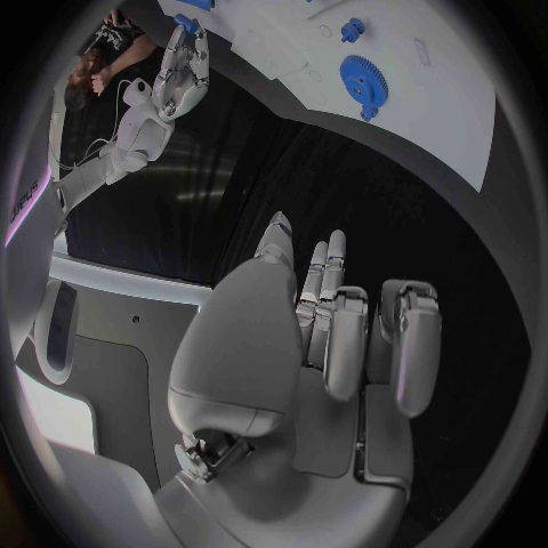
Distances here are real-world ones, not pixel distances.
**Question:** Work out how far the point at x=256, y=131 is from the point at x=255, y=224. Answer in a sentence.
**Answer:** The point at x=256, y=131 and the point at x=255, y=224 are 51.1 centimeters apart.

**Question:** Which is further off, the point at x=194, y=223 or the point at x=400, y=174? Answer in a sentence.
**Answer:** Between the point at x=400, y=174 and the point at x=194, y=223, the one that lies farther from the camera is the point at x=194, y=223.

**Question:** At what distance from the camera does the point at x=256, y=131 appear? Answer in a sentence.
**Answer:** The camera is separated from the point at x=256, y=131 by 87.8 centimeters.

